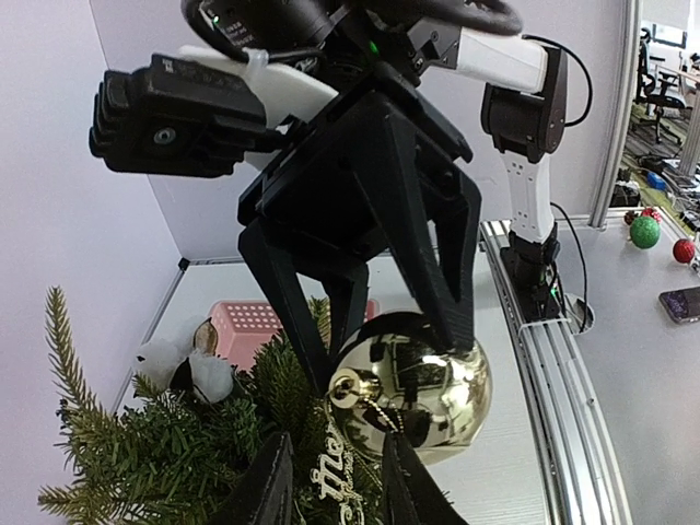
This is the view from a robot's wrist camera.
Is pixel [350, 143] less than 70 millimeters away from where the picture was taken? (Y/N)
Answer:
N.
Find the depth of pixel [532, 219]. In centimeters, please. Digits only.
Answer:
50.7
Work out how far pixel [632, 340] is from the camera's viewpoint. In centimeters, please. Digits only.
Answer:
51.3
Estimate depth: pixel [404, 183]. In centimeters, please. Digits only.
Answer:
11.1
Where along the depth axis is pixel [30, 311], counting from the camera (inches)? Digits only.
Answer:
16.9
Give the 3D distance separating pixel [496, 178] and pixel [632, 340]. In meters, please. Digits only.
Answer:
0.431
